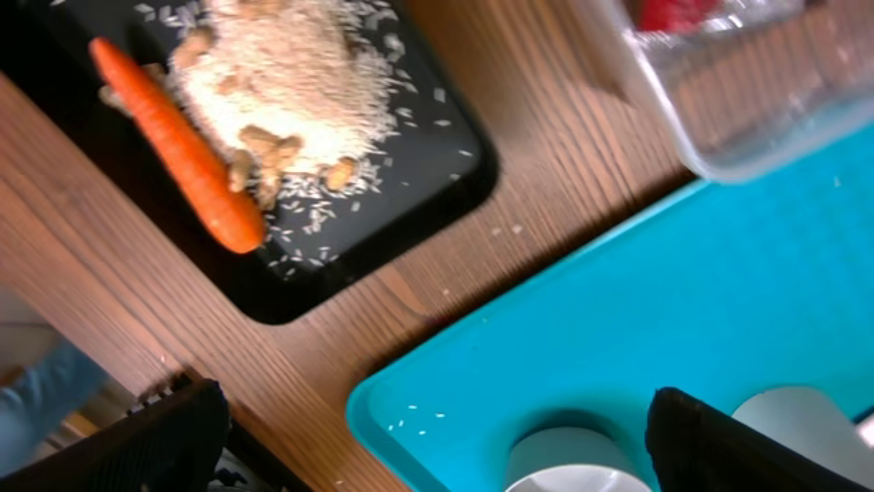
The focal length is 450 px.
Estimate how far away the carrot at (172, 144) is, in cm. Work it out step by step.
Actual size ≈ 2.3 cm
Endpoints: (159, 155), (193, 129)
Size in the image = √((193 − 159)² + (155 − 129)²) = 43 px
Depth = focal length × actual size ÷ size in the image = 450 × 2.3 ÷ 43 = 24.1 cm
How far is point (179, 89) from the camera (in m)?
0.252
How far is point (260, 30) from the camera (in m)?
0.234
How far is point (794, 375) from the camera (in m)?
0.316
